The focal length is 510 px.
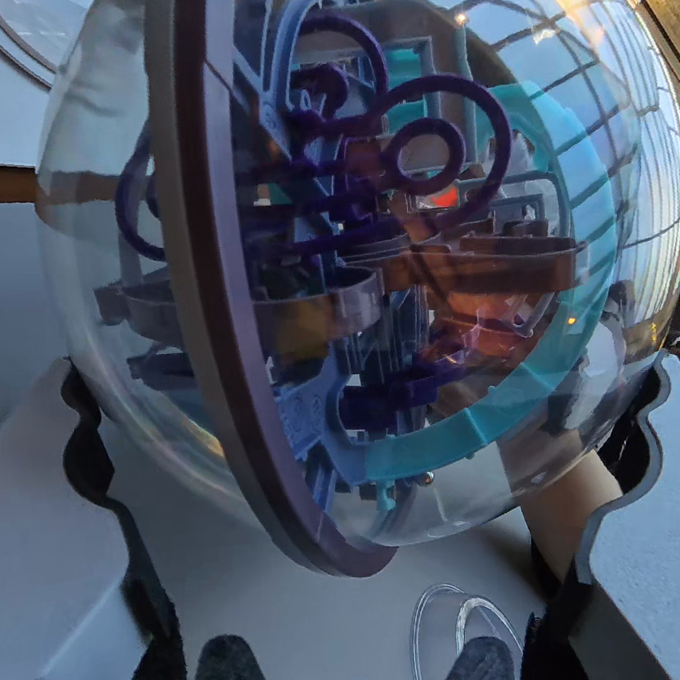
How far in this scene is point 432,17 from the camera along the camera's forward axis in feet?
0.292

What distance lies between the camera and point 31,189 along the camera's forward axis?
0.242 meters

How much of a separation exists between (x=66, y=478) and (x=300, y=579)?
0.164 metres

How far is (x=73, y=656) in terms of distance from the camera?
0.196 feet

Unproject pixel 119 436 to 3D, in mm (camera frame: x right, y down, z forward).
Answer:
(-83, 39, 198)

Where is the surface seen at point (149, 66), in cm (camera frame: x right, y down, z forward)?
(-2.4, -3.5, 7.1)

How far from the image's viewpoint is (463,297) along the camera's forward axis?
0.284 ft

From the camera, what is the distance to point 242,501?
0.095 m

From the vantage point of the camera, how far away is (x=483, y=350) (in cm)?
8.8

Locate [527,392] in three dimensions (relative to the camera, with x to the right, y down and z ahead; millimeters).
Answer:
(35, 10, 91)

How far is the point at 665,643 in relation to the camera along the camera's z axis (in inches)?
2.19

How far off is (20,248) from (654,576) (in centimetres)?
23.8

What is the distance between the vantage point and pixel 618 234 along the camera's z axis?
0.092 metres

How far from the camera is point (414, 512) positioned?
0.097m
